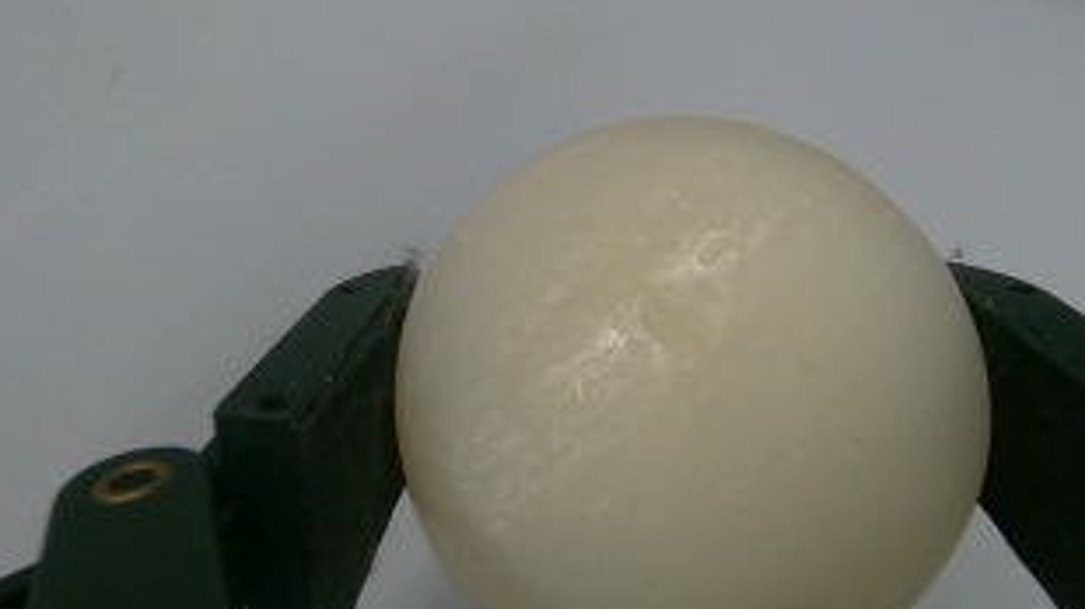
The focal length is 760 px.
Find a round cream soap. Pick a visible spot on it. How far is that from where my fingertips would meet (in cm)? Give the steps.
Where the fingertips would meet: pixel (660, 320), depth ~ 11.4 cm
Round cream soap: pixel (694, 376), depth ~ 7.1 cm
Forward = object depth - fingertip depth = 7.1 - 11.4 = -4.3 cm
Right of the fingertips ~ 0.0 cm
Down from the fingertips ~ 0.2 cm
Total distance = sqrt(forward**2 + right**2 + down**2) = sqrt((-4.3)**2 + 0.0**2 + 0.2**2) = 4.3 cm
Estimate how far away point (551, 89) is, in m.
0.195
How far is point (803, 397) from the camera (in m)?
0.071
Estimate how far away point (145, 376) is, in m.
0.159
